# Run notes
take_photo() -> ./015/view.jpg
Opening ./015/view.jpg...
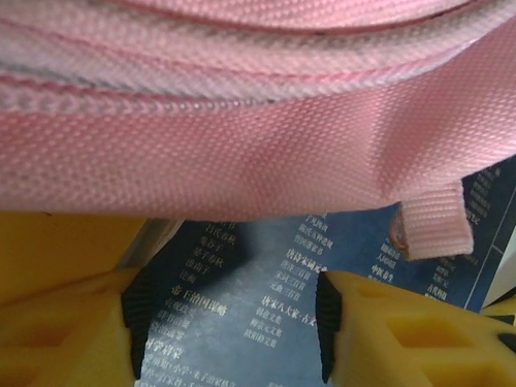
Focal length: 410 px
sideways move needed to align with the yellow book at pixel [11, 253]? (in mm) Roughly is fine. 43 millimeters to the left
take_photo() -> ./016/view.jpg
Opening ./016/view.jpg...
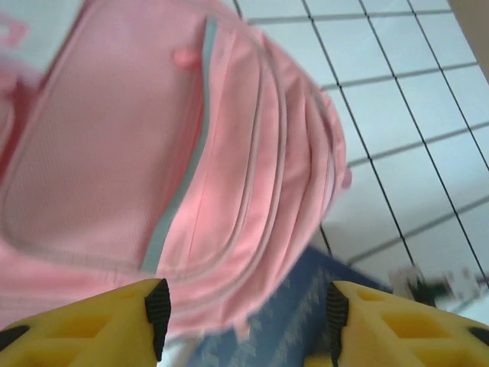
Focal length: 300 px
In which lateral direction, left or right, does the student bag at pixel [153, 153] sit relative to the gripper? left
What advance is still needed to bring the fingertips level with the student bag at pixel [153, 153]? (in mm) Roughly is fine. about 127 millimeters
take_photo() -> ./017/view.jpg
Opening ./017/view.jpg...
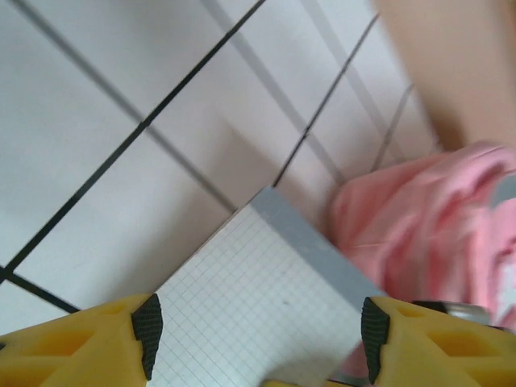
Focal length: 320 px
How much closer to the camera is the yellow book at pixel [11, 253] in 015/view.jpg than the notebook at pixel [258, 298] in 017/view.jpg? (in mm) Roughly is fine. 90 millimeters
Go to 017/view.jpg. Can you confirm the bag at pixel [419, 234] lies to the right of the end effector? yes
